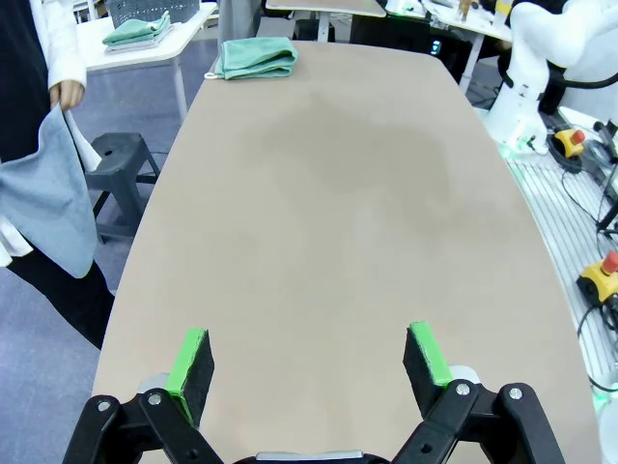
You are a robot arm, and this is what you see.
When the point at (577, 164) and the point at (115, 267) are compared by distance to the camera, the closer is the point at (577, 164).
In this image, the depth of the stool near (120, 159) is roughly 122 cm.
The vector from the stool near (120, 159) to the point at (453, 172) has a length of 121 cm.
Relative to the camera, the point at (328, 407) sits at a depth of 32 cm.
From the look of it, the point at (453, 172) is 55 cm from the camera.
Measured from the camera, the farther of the point at (549, 158) and the point at (438, 206) is the point at (549, 158).
The depth of the point at (241, 254) is 42 cm.
The distance separating the point at (115, 267) and the point at (549, 158) is roughly 171 cm.
